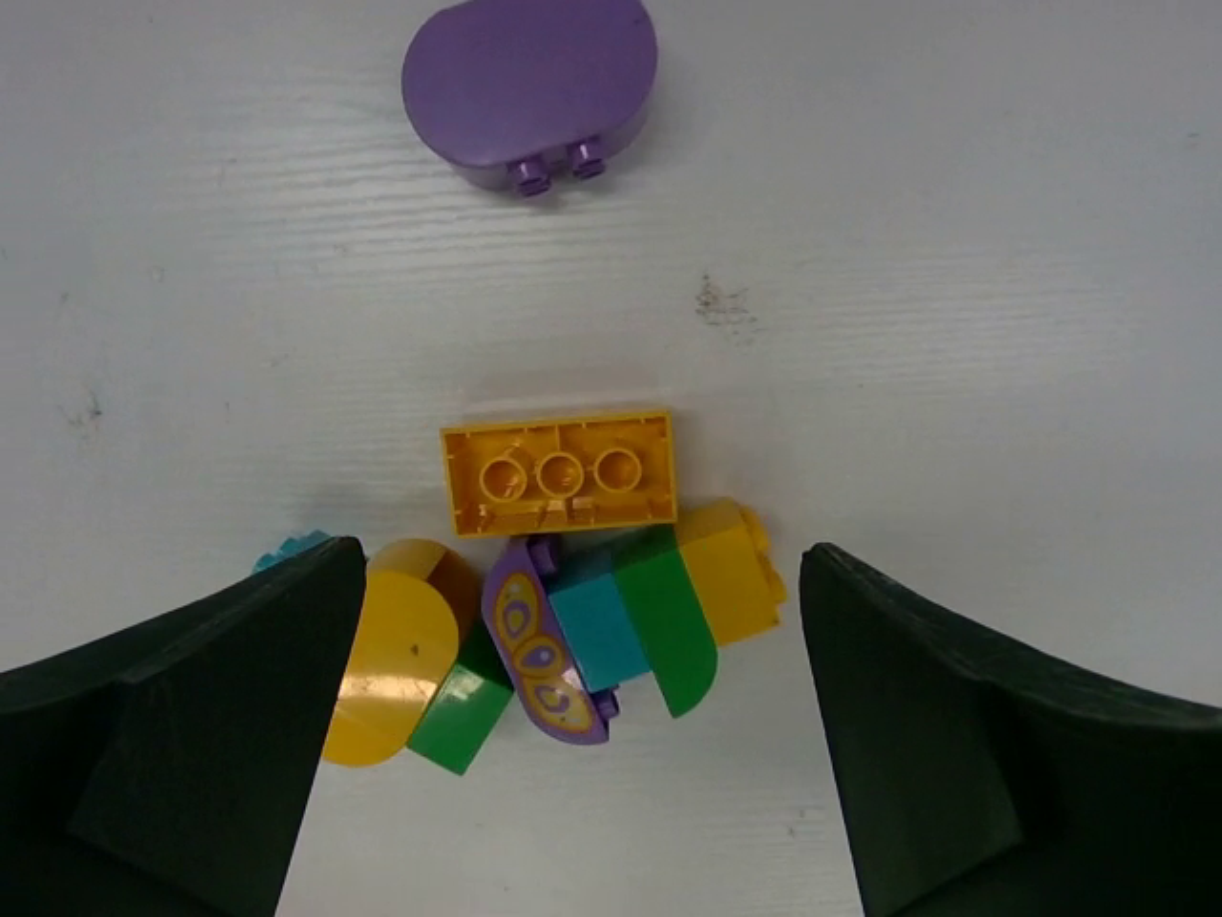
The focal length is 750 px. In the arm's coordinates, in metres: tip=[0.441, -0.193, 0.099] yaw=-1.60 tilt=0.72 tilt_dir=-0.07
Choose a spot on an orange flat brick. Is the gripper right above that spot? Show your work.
Orange flat brick: at (558, 472)
Going straight down, the gripper lands at: (577, 494)
Error right in the picture: about -0.005 m
Error up in the picture: about 0.006 m
Picture right, in the arm's axes = (cos(yaw), sin(yaw)) = (cos(-1.60), sin(-1.60)) = (-0.029, -1.000)
Picture up, in the arm's axes = (-sin(yaw), cos(yaw)) = (1.000, -0.029)
Move = error right * picture right + error up * picture up = -0.005 * (-0.029, -1.000) + 0.006 * (1.000, -0.029) = (0.006, 0.005) m
New position = tip + move = (0.441, -0.193) + (0.006, 0.005) = (0.447, -0.188) m
Distance to move = sqrt(0.006^2 + 0.005^2) = 0.008 m
Lined up (within 0.02 m)? 0.008 < 0.02, so yes
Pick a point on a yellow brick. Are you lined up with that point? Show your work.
Yellow brick: at (739, 558)
Going straight down, the gripper lands at: (577, 494)
Error right in the picture: about 0.044 m
Error up in the picture: about -0.016 m
Picture right, in the arm's axes = (cos(yaw), sin(yaw)) = (cos(-1.60), sin(-1.60)) = (-0.029, -1.000)
Picture up, in the arm's axes = (-sin(yaw), cos(yaw)) = (1.000, -0.029)
Move = error right * picture right + error up * picture up = 0.044 * (-0.029, -1.000) + (-0.016) * (1.000, -0.029) = (-0.017, -0.044) m
New position = tip + move = (0.441, -0.193) + (-0.017, -0.044) = (0.424, -0.237) m
Distance to move = sqrt((-0.017)^2 + (-0.044)^2) = 0.047 m
Lined up (within 0.02 m)? 0.047 >= 0.02, so no
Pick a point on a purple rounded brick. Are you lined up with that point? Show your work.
Purple rounded brick: at (529, 86)
Going straight down, the gripper lands at: (577, 494)
Error right in the picture: about -0.011 m
Error up in the picture: about 0.103 m
Picture right, in the arm's axes = (cos(yaw), sin(yaw)) = (cos(-1.60), sin(-1.60)) = (-0.029, -1.000)
Picture up, in the arm's axes = (-sin(yaw), cos(yaw)) = (1.000, -0.029)
Move = error right * picture right + error up * picture up = -0.011 * (-0.029, -1.000) + 0.103 * (1.000, -0.029) = (0.103, 0.008) m
New position = tip + move = (0.441, -0.193) + (0.103, 0.008) = (0.544, -0.185) m
Distance to move = sqrt(0.103^2 + 0.008^2) = 0.103 m
Lined up (within 0.02 m)? 0.103 >= 0.02, so no
